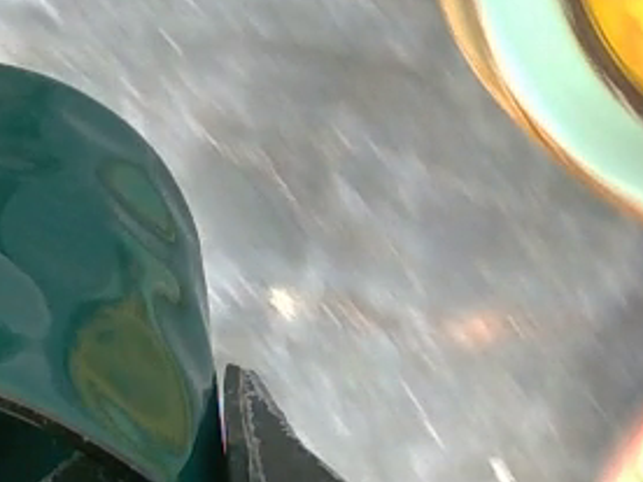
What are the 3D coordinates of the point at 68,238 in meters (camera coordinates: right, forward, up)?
(-0.031, 0.110, 0.000)

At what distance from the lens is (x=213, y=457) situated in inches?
4.33

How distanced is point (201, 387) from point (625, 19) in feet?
0.760

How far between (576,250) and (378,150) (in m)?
0.079

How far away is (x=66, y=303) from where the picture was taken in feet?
0.329

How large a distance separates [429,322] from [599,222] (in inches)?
2.73

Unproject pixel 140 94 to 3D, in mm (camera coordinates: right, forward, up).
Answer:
(-64, 316, 52)

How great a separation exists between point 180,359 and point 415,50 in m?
0.230

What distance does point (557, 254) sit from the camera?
1.105 feet

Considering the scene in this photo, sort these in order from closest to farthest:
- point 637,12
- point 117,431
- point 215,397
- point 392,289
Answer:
1. point 117,431
2. point 215,397
3. point 637,12
4. point 392,289

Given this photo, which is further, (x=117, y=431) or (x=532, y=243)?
(x=532, y=243)

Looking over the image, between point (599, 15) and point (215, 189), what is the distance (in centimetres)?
13.7

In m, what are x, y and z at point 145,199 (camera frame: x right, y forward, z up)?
(-0.026, 0.132, 0.006)

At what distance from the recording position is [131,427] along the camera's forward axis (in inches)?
3.79

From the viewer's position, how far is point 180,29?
1.034ft

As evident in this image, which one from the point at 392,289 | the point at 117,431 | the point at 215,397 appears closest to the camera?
the point at 117,431

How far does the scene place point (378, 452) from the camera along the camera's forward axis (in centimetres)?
34.1

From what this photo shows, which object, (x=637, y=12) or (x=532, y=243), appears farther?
(x=532, y=243)

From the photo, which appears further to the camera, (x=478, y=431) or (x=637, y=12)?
(x=478, y=431)

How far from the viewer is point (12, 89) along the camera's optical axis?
13.3 cm

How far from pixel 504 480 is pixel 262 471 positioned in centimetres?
26.8

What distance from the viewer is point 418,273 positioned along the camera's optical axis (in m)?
0.333

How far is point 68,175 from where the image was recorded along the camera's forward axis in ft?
0.397
